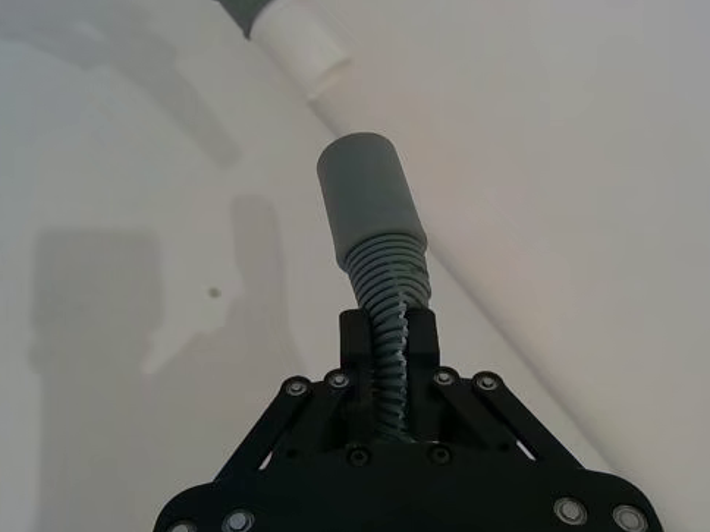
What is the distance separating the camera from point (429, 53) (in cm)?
36.8

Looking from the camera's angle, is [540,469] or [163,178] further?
[163,178]

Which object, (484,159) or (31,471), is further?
(484,159)

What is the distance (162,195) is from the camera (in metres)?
0.27

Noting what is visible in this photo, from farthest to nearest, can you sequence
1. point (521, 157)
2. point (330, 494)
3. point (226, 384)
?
1. point (521, 157)
2. point (226, 384)
3. point (330, 494)

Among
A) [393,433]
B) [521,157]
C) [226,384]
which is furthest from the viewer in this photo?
[521,157]

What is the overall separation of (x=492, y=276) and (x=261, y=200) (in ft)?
0.53

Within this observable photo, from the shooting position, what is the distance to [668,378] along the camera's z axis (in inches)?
13.95

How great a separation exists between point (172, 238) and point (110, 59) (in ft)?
0.35

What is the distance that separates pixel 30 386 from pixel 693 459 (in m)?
0.38

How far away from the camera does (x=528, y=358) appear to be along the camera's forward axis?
36.4cm

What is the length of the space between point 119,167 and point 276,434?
184mm

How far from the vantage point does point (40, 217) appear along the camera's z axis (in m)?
0.24

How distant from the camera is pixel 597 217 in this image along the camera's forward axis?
34.2 cm

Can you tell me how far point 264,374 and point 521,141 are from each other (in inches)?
8.36

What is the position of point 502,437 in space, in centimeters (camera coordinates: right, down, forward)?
(3.4, 3.9, 13.1)

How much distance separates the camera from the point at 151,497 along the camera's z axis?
215 millimetres

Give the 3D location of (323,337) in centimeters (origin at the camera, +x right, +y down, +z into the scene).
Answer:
(-1.5, 3.5, 28.3)

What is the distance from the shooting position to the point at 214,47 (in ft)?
1.10

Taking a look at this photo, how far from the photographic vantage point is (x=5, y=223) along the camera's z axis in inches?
9.14

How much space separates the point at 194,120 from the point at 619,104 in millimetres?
231

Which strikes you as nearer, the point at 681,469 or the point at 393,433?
the point at 393,433

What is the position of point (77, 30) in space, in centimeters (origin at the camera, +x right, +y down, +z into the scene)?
(-14.2, -12.1, 29.2)
